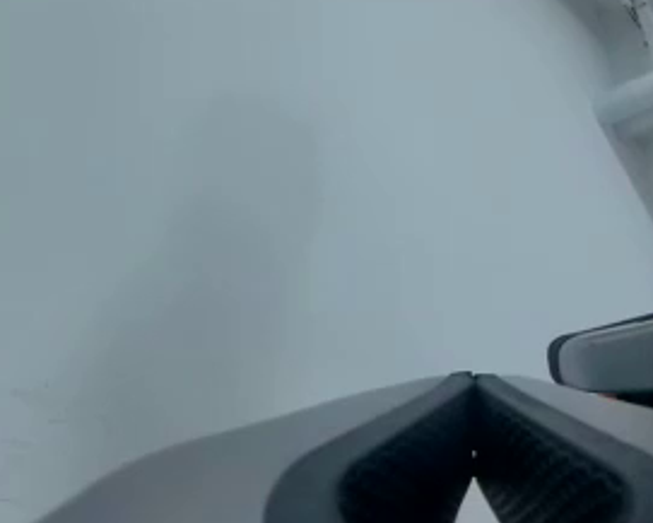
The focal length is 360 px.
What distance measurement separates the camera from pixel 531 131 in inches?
37.69

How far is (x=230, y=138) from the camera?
0.619m

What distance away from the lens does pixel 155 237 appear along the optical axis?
0.564 m

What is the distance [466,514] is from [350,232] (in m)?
0.645

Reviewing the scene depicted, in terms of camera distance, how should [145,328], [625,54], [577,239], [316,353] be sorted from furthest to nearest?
1. [625,54]
2. [577,239]
3. [316,353]
4. [145,328]

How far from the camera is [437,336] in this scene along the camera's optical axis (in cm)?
72.8

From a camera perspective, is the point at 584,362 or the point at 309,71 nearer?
the point at 584,362

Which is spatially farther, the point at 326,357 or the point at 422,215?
the point at 422,215

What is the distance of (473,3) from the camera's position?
0.932 m

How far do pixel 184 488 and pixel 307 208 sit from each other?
59.7 centimetres

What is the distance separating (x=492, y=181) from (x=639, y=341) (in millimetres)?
835

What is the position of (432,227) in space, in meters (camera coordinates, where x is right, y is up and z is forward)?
(0.223, 0.070, 0.761)

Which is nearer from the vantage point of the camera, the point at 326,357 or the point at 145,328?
the point at 145,328

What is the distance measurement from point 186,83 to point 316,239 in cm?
34.7

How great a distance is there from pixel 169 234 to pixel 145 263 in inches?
2.12

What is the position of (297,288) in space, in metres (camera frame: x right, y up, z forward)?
(-0.048, -0.044, 0.637)

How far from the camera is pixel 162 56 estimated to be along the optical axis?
585 mm

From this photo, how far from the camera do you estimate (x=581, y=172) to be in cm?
105.7

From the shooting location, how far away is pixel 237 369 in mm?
585

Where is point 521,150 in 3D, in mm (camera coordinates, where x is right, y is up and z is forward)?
(560, 325, 925)

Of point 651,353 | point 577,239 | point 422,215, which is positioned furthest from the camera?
point 577,239

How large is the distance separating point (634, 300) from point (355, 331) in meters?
1.228

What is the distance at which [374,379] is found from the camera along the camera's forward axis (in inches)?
26.11
